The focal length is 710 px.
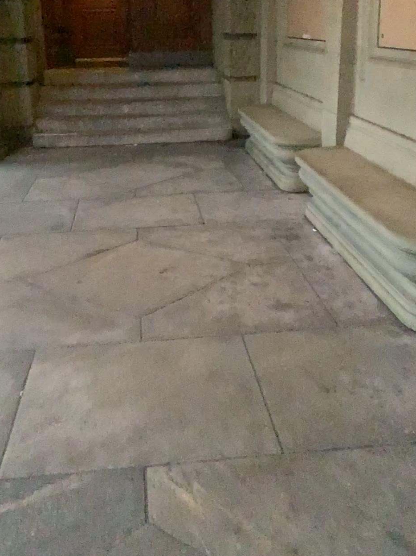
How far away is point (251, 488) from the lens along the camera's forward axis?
7.76 feet

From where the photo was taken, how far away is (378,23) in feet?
15.6

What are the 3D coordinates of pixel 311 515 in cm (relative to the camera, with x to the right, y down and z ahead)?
(32, 73, 223)

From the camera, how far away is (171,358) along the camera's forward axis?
325cm

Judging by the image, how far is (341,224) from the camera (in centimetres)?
440

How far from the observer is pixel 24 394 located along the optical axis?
297 centimetres

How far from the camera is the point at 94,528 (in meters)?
2.20

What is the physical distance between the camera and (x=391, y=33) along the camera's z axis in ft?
14.8

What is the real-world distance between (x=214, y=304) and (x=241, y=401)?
1.02 m

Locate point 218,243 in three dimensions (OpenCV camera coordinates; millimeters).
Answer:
(67, -228, 4761)

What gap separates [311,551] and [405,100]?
309 cm

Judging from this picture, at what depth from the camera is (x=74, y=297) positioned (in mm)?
3953

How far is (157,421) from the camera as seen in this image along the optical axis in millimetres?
2755

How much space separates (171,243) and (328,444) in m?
2.45

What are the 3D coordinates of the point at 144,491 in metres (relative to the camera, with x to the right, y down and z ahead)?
(-0.21, 0.69, 2.36)

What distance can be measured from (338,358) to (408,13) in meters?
2.29
